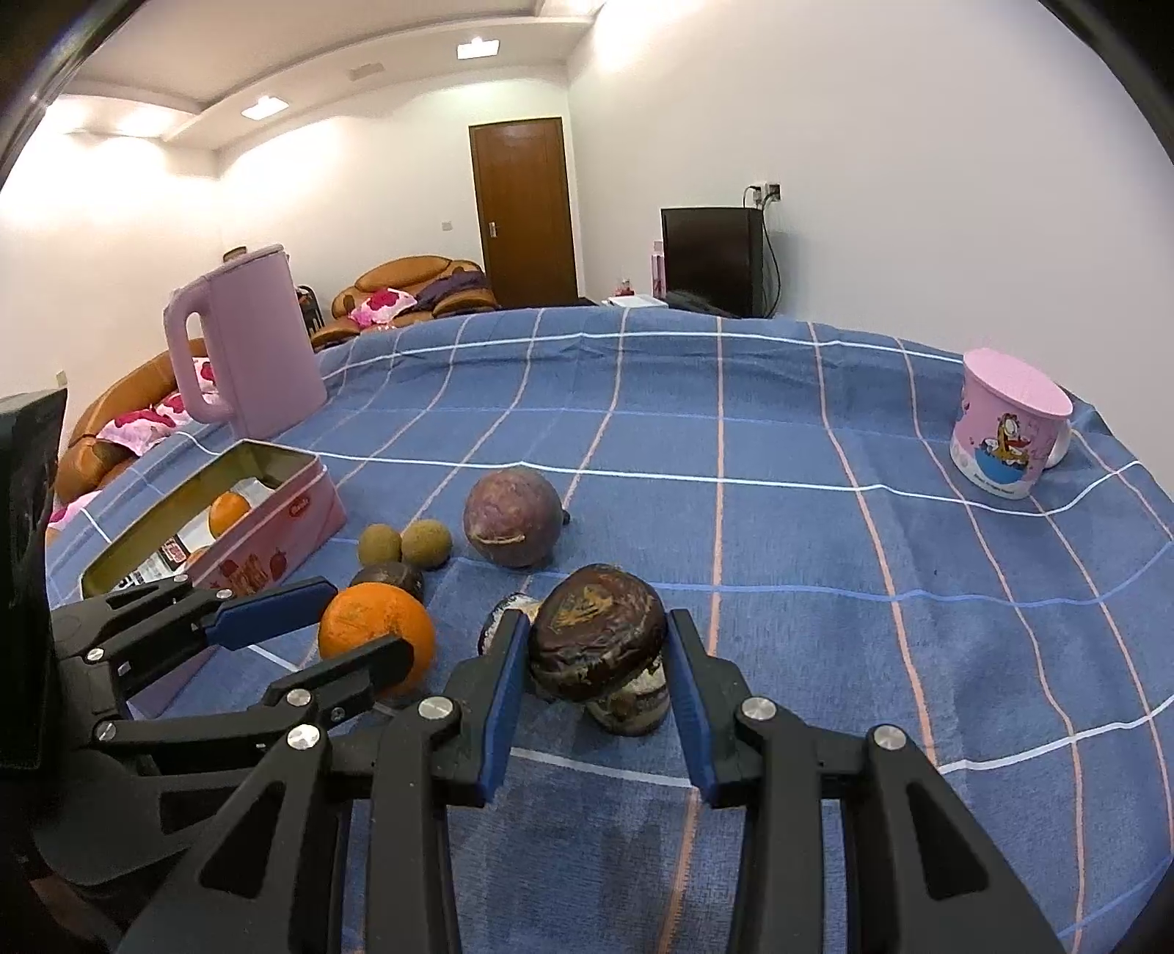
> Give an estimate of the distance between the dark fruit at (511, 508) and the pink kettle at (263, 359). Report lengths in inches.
Best guess: 16.4in.
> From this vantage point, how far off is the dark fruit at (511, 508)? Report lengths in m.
0.200m or so.
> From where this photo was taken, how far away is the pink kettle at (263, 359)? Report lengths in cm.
I'd say 38.6cm.
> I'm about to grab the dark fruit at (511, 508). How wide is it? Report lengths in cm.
4.6cm or so.
